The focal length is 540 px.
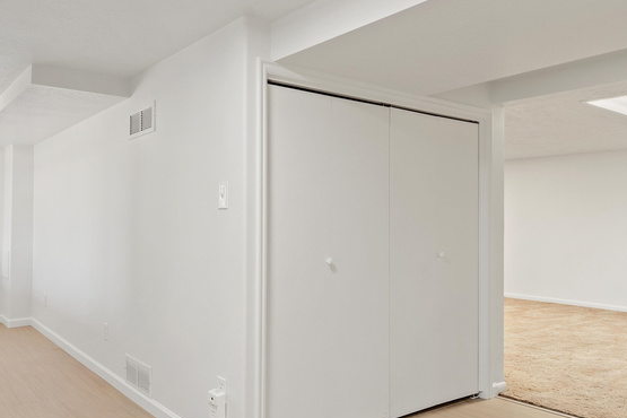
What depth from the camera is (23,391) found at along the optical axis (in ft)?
12.3

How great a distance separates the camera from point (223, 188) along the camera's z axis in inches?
115

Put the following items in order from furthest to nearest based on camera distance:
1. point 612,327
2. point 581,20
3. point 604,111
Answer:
point 612,327
point 604,111
point 581,20

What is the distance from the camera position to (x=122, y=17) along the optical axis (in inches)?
106

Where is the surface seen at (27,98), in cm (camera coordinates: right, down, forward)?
(-212, -82, 370)

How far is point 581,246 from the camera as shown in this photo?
900 cm

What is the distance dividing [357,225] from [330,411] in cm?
111

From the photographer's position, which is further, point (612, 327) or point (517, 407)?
point (612, 327)

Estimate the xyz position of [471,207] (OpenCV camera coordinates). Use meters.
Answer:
(1.12, -0.01, 4.26)

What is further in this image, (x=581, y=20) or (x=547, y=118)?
(x=547, y=118)

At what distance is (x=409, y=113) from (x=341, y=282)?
4.15 feet

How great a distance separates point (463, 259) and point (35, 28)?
127 inches

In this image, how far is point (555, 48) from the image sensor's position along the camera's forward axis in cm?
290

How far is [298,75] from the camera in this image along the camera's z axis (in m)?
3.01

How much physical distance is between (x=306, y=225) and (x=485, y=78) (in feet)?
4.54

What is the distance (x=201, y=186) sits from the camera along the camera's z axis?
3088 mm

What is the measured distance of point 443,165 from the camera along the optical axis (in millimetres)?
4009

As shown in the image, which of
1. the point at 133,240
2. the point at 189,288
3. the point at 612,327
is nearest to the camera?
the point at 189,288

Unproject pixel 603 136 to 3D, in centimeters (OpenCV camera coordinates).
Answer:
(340, -87, 724)

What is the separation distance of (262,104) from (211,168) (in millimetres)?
476

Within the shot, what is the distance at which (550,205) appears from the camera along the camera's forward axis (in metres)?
9.34

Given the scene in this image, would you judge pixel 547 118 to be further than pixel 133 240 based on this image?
Yes

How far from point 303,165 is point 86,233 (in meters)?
2.49
